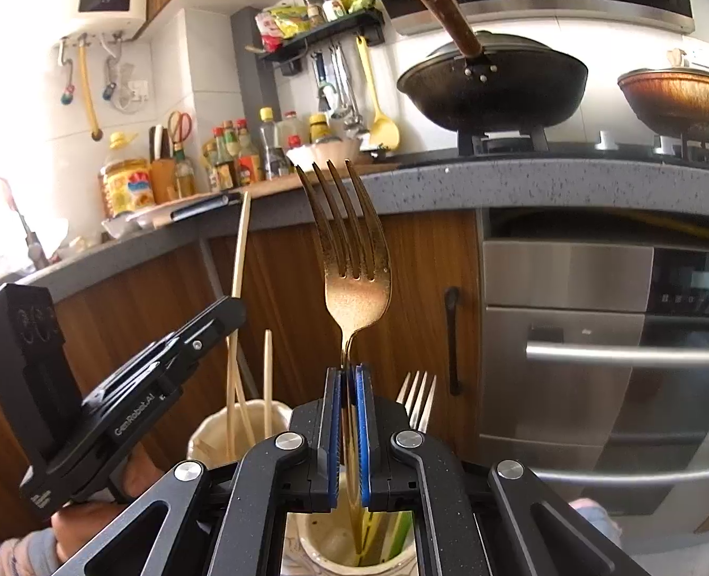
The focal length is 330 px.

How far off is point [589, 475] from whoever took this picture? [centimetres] 33.0
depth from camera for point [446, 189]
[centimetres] 29.8
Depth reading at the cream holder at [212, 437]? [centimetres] 20.4
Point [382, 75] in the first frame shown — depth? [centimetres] 80.4
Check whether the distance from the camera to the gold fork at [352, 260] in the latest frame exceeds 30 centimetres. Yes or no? No
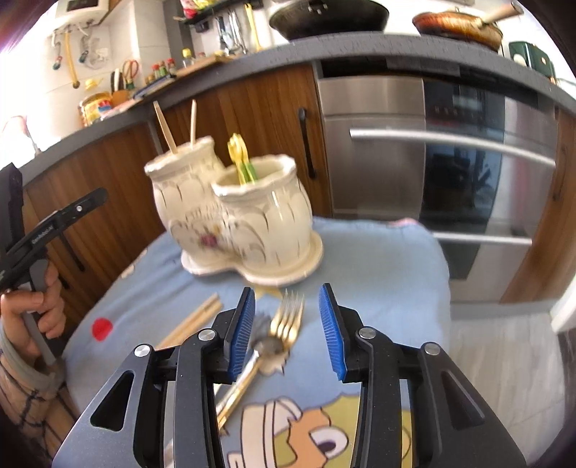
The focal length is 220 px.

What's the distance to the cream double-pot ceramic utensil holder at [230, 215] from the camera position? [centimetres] 18.2
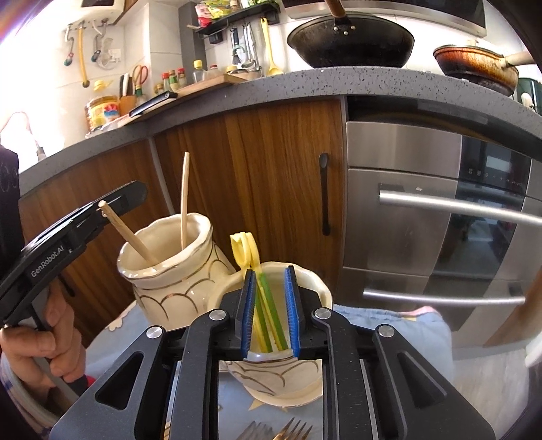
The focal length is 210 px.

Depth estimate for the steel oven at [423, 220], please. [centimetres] 29.3
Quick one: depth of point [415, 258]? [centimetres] 33.3
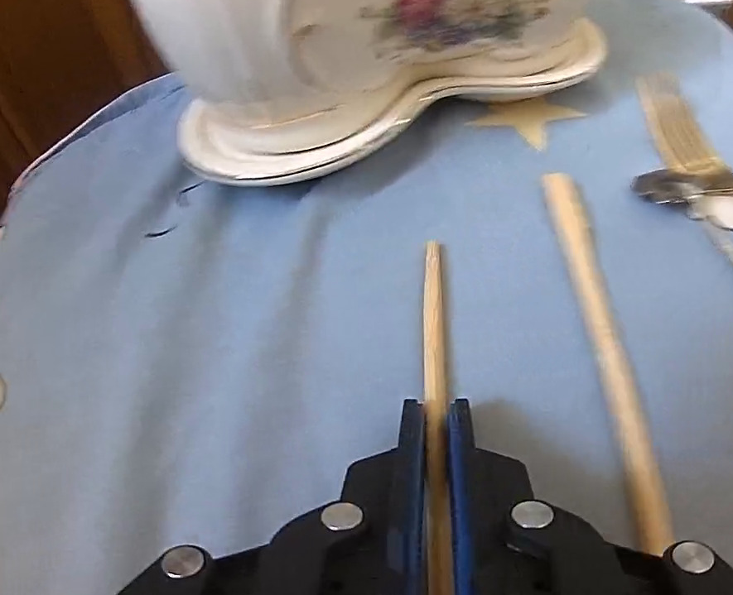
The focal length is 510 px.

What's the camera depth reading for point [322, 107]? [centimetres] 15.7
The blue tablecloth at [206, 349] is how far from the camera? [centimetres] 14.7
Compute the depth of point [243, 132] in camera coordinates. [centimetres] 16.8
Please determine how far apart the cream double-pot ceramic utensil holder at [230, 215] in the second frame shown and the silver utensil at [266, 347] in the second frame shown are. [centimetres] 11.5
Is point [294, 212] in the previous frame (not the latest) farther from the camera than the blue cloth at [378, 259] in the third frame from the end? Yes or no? Yes
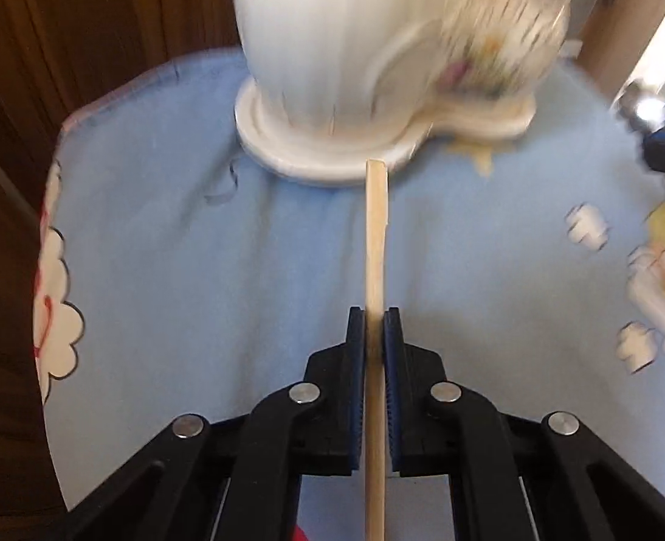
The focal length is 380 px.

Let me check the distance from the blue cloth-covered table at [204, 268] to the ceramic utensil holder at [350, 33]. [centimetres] 10.8
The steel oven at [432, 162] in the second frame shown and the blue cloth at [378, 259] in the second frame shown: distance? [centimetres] 27.9
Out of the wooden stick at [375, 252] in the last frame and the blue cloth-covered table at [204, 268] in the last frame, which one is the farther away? blue cloth-covered table
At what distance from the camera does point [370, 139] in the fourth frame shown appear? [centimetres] 16.5
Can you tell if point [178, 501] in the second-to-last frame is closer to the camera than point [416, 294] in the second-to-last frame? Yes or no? Yes
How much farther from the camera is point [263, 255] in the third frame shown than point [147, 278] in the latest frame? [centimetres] 34.8
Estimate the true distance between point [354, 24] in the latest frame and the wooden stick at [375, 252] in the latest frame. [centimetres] 7.8
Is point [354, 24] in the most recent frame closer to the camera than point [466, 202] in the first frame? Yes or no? Yes
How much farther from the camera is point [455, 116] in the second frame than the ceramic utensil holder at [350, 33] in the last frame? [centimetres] 17.3
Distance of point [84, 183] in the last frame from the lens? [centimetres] 16.0
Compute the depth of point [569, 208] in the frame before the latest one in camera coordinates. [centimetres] 15.8
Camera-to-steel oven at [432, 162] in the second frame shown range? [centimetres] 35.2
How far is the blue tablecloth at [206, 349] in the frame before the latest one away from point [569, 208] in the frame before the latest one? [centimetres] 12.4
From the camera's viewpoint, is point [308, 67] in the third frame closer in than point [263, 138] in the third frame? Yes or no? No
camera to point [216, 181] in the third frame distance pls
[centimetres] 44.2
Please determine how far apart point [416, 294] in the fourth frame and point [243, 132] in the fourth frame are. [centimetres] 8.3
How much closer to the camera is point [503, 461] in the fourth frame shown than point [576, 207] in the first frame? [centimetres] 14.5
